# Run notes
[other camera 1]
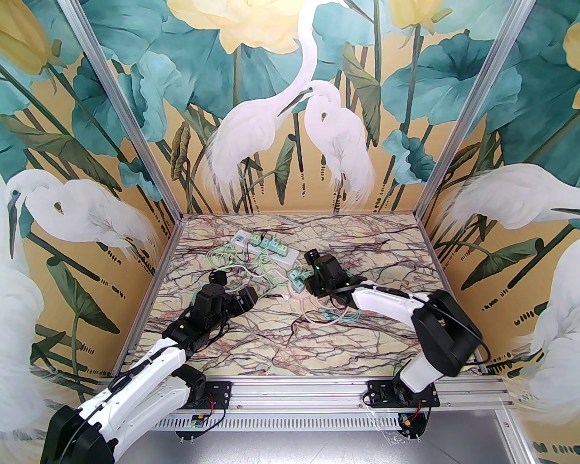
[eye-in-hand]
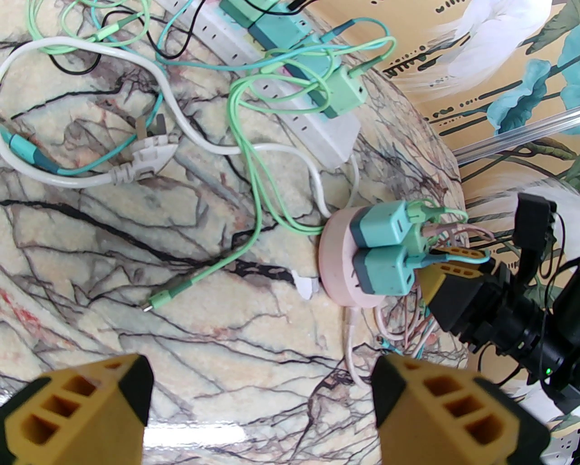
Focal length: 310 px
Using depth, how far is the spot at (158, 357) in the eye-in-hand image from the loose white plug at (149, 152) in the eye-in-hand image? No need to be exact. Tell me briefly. Around 0.13 meters, point to point.
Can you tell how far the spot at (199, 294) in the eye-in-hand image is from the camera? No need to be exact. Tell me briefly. 0.20 meters or so.
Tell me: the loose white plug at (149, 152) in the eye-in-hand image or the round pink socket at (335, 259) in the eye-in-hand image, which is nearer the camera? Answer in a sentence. The loose white plug sits closer.
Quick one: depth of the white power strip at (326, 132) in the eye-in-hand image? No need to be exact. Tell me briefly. 0.28 meters, roughly.
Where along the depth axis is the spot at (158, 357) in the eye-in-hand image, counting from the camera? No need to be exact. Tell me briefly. Somewhere near 0.17 meters.
